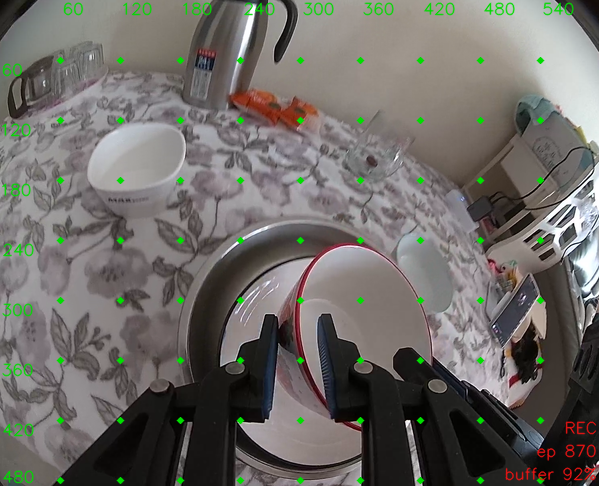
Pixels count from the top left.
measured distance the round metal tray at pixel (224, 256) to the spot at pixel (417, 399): 6.5 inches.
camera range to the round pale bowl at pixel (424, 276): 12.9 inches.
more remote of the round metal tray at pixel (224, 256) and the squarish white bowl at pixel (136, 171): The squarish white bowl.
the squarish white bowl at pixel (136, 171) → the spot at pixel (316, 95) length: 17.3 inches.
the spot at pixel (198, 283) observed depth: 6.6 inches.
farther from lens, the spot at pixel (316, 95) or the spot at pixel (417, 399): The spot at pixel (316, 95).
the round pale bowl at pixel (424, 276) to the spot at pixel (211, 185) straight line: 12.7 inches.
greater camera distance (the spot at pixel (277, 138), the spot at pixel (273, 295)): The spot at pixel (277, 138).
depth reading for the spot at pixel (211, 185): 11.7 inches.
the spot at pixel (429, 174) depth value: 23.1 inches.
